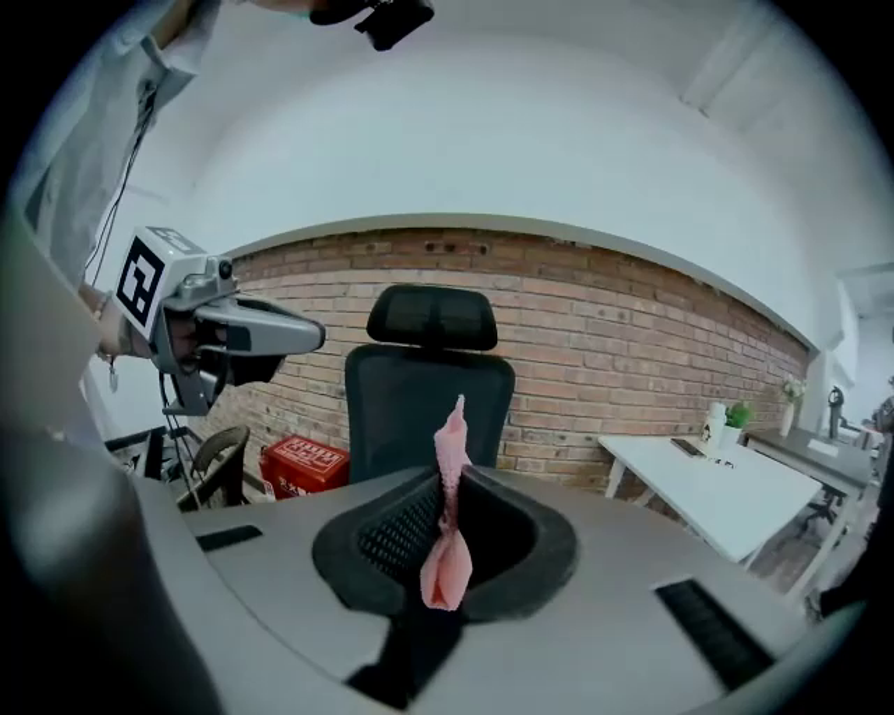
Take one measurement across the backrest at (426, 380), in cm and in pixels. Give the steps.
Physical span ≈ 55.1 cm
Opposite edges: (345, 385), (512, 375)
Apparent span = sqrt((512 - 345)^2 + (385 - 375)^2) = 167 px
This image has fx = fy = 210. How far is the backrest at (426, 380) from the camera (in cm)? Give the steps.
Distance from the camera = focal length * physical span / apparent span = 210 * 55.1 / 167 = 69.3 cm
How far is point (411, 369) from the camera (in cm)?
67.3
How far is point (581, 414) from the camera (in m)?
0.72
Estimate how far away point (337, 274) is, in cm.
83.2
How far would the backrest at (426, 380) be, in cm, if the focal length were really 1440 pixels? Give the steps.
Distance from the camera = focal length * physical span / apparent span = 1440 * 55.1 / 167 = 475.1 cm
